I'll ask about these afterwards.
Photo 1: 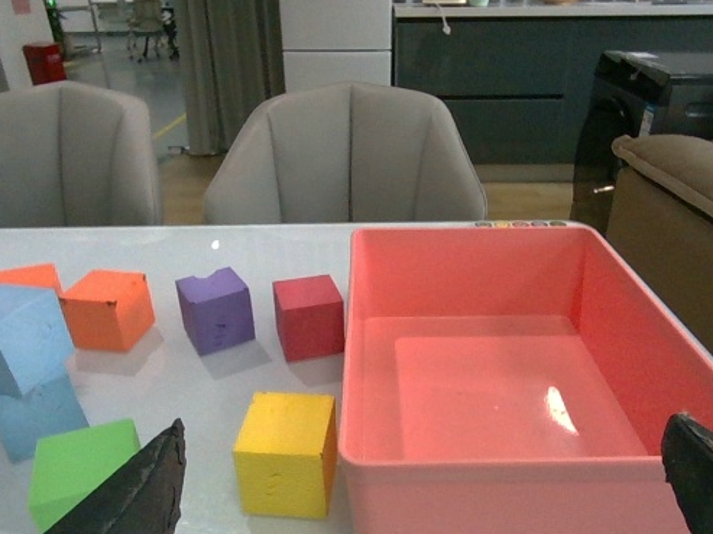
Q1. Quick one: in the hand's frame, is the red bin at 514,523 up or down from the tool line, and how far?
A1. Estimate: 20.9 cm down.

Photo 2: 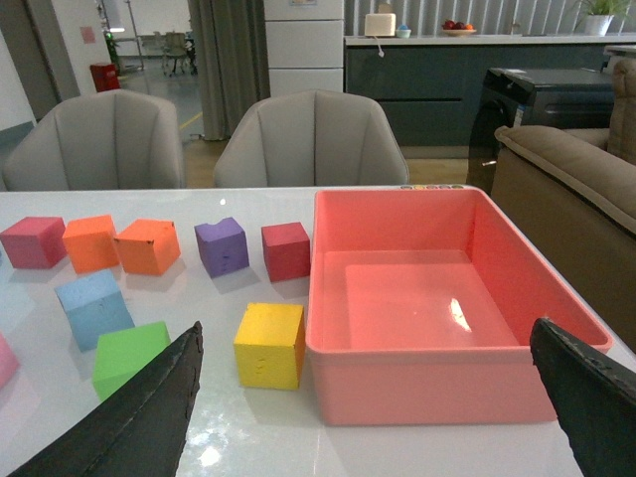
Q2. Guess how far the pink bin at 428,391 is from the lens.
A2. It's roughly 33.5 cm from the lens.

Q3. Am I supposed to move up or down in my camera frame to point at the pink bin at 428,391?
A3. Move the hand down.

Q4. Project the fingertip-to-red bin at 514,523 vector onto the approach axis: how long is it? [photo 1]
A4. Looks like 15.1 cm.

